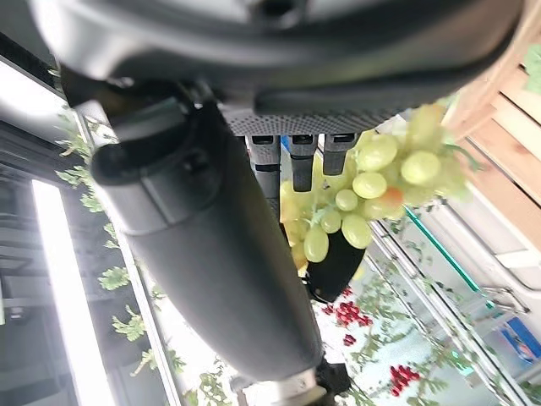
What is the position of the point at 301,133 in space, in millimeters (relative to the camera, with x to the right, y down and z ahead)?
(13, -30, 101)

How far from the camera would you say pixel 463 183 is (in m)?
0.203

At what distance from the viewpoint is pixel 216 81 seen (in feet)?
0.176

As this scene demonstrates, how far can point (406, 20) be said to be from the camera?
4.2 cm

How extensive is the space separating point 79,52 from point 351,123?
0.071 meters

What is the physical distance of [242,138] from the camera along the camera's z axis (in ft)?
0.454

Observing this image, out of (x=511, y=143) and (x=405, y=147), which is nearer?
(x=405, y=147)

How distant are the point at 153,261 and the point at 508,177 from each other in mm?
654

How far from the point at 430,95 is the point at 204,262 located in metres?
0.064

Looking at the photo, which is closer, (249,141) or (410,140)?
(249,141)

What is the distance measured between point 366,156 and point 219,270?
0.181 metres

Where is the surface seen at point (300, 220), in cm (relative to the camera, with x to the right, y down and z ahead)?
(2.9, 1.1, 23.4)

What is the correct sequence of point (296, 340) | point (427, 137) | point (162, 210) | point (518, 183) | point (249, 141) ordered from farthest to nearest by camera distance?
point (518, 183) > point (427, 137) > point (249, 141) > point (296, 340) > point (162, 210)

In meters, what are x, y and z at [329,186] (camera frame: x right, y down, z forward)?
(0.055, -0.020, 0.230)

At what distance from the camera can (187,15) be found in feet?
0.138

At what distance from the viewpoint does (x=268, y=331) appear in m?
0.080

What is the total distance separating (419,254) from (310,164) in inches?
36.62

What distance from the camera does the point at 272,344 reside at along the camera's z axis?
84 mm

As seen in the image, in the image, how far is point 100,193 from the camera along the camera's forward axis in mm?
56

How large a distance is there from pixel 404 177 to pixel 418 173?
10 mm

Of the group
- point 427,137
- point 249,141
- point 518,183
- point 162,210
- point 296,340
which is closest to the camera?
point 162,210

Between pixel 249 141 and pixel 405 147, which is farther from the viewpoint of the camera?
pixel 405 147

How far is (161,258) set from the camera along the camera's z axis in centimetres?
6.3
